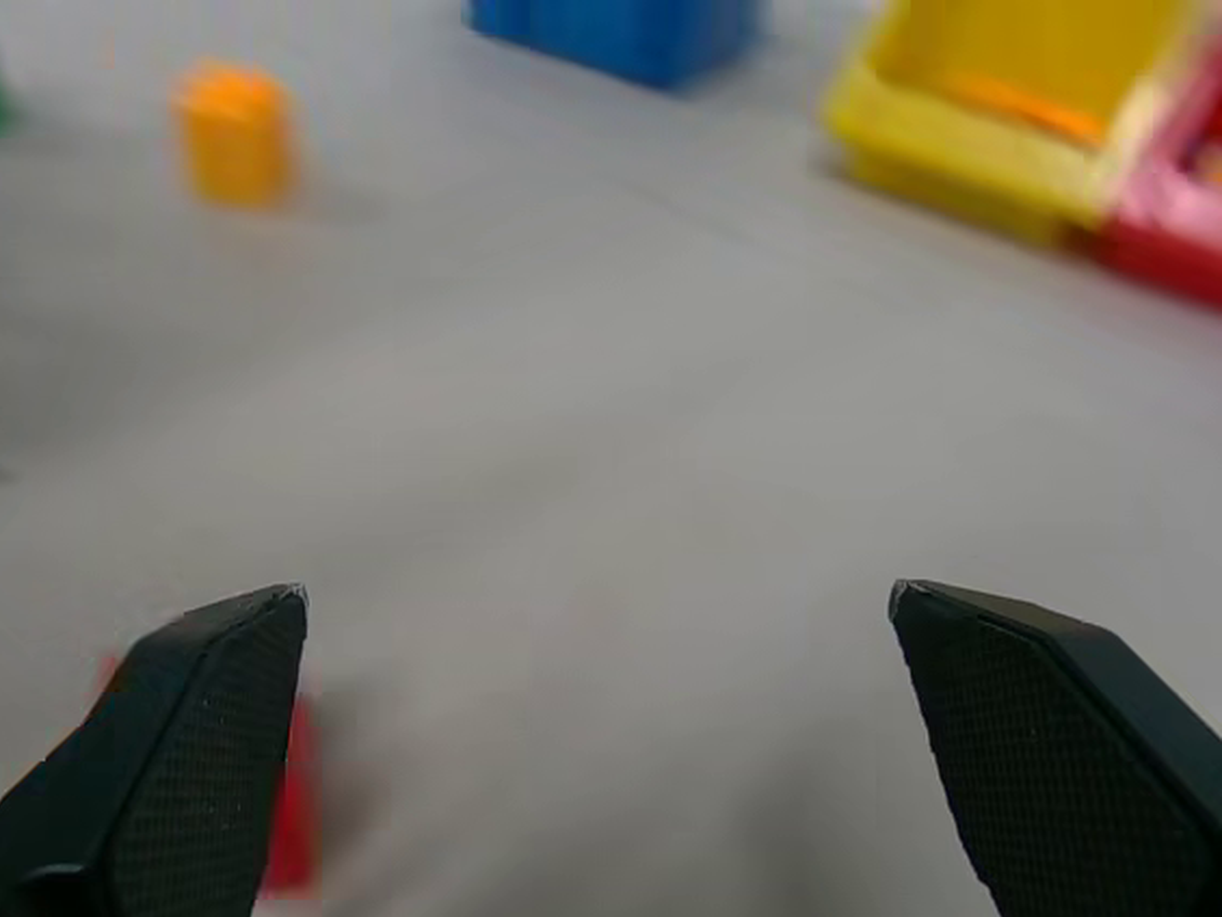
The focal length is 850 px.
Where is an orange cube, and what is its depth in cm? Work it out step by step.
Location: (238, 130)
Edge pixels: (234, 65), (234, 206)
Span in the image = 206 − 65 = 141 px
True span ≈ 5.1 cm
Depth = focal length × true span ÷ span in the image = 850 × 5.1 ÷ 141 = 30.7 cm
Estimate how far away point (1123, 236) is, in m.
0.35
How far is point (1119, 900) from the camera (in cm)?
6.4
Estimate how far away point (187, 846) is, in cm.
6.7
